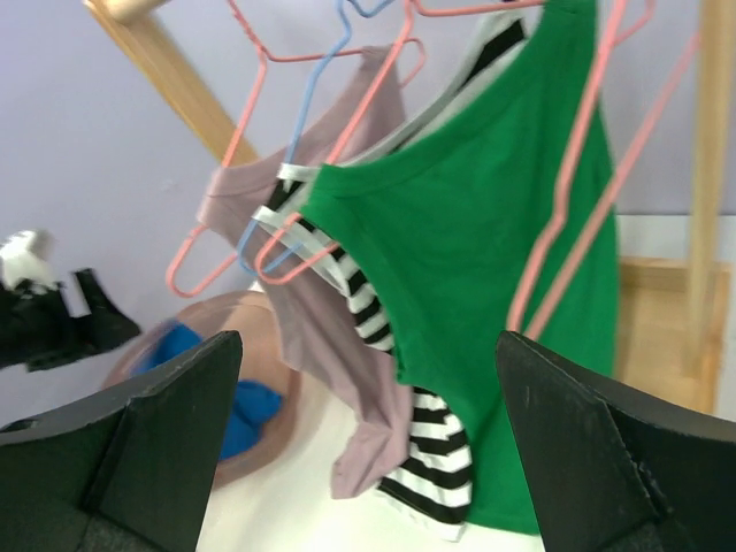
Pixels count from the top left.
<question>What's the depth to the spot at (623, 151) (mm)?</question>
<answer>630 mm</answer>
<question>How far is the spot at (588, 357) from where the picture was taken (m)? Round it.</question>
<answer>0.47 m</answer>
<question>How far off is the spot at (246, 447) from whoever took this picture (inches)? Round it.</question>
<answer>27 in</answer>
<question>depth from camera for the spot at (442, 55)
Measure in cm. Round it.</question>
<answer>64 cm</answer>
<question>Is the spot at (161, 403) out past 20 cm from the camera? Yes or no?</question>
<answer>no</answer>
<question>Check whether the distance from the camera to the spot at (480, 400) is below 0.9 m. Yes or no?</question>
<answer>yes</answer>
